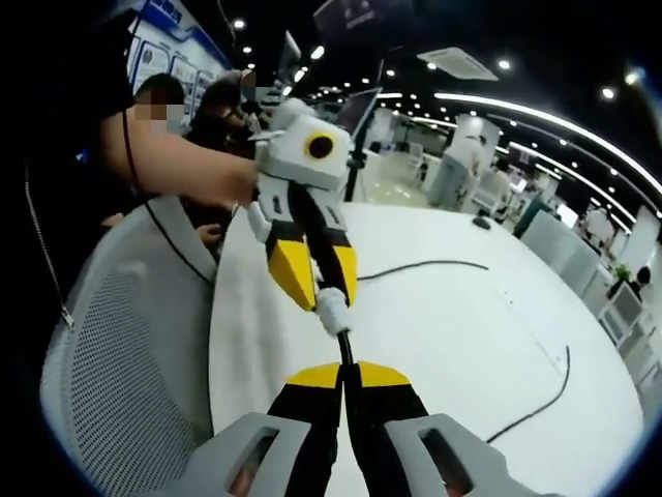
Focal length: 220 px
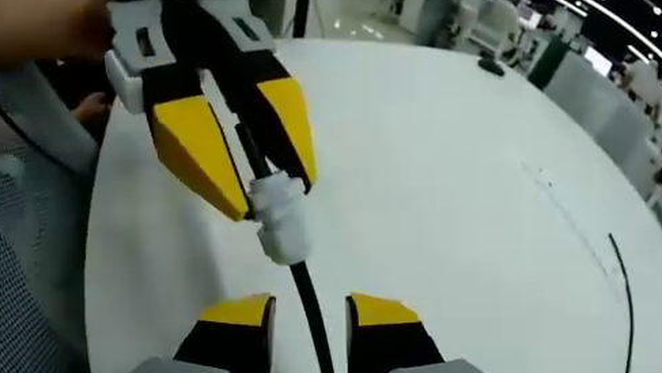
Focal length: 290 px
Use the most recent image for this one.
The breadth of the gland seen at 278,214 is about 1.6 cm.
